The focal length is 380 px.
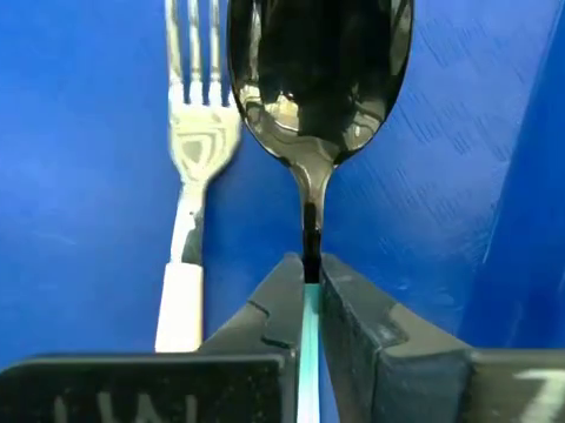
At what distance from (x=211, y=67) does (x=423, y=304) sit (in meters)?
0.104

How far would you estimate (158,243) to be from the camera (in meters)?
0.131

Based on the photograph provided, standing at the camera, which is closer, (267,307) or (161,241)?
(267,307)

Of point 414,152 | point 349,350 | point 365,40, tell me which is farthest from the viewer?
point 414,152

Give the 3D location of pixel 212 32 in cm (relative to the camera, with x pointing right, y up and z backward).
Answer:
(-2.2, 5.8, -12.2)

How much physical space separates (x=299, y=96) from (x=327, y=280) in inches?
1.87

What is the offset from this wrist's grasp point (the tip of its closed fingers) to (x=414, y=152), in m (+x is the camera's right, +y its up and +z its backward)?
(0.032, 0.038, -0.014)

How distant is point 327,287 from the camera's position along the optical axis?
0.085 meters

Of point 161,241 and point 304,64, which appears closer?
point 304,64

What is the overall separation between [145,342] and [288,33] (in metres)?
0.110

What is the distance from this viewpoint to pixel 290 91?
0.099m

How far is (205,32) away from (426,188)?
8.8 centimetres

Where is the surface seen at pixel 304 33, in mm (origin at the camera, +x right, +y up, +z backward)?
(5, 45, -95)

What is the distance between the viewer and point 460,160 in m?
0.122

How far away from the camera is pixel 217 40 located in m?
0.122

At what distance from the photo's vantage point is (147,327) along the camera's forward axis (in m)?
0.133

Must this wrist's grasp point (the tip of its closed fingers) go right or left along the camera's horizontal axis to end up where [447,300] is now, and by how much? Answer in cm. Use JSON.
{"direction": "right", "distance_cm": 4.4}

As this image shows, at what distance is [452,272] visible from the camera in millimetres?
125

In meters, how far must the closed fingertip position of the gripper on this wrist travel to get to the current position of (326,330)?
0.023

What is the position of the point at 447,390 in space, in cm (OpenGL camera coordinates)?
(1.7, -1.8, -3.8)

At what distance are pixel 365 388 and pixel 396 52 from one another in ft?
0.257

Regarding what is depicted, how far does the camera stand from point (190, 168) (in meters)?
0.121

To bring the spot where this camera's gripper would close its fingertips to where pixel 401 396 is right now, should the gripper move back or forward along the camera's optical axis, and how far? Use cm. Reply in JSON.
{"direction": "back", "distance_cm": 6.0}

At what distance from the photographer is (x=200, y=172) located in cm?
12.1

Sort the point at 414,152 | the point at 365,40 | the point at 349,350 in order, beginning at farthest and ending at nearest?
1. the point at 414,152
2. the point at 365,40
3. the point at 349,350
